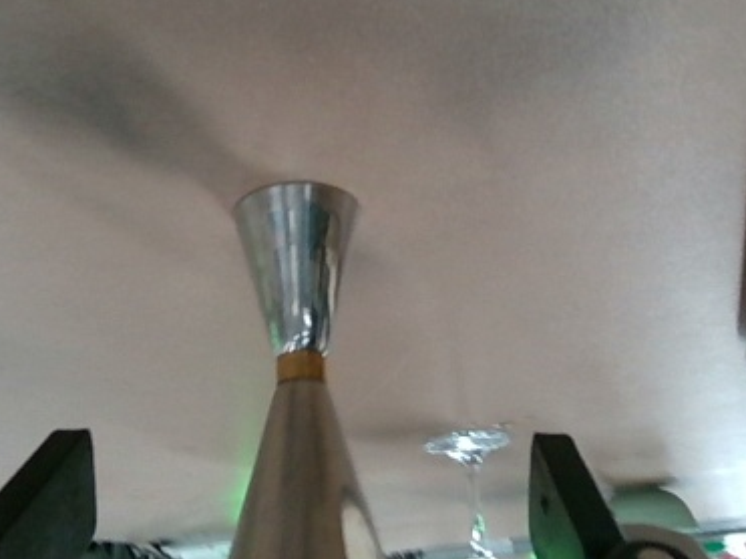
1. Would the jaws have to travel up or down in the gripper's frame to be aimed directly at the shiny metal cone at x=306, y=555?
Move the gripper down.
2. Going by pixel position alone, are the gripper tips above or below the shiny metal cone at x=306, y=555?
The gripper tips appear above the shiny metal cone at x=306, y=555 in the 2D image.
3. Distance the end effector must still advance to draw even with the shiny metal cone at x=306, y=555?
About 0.017 metres along the axis.
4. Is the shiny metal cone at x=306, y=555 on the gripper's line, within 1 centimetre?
No.
